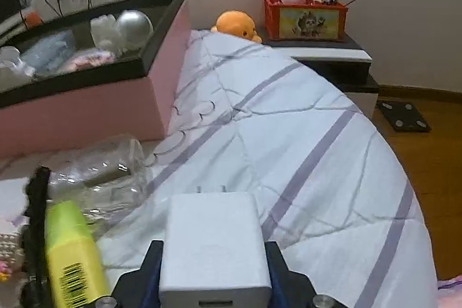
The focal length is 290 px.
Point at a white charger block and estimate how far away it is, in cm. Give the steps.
Location: (213, 265)
Edges: (163, 256), (265, 252)
Apparent size = √((265 − 163)² + (256 − 252)²) = 102 px
Actual size ≈ 3.7 cm
Distance from the camera = focal length × actual size ÷ apparent size = 290 × 3.7 ÷ 102 = 10.5 cm
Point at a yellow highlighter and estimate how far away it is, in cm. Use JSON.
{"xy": [79, 282], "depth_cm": 10.2}
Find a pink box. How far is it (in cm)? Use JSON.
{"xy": [66, 111], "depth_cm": 17.0}
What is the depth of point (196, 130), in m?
0.186
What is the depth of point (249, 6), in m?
1.119
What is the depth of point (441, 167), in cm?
101.7
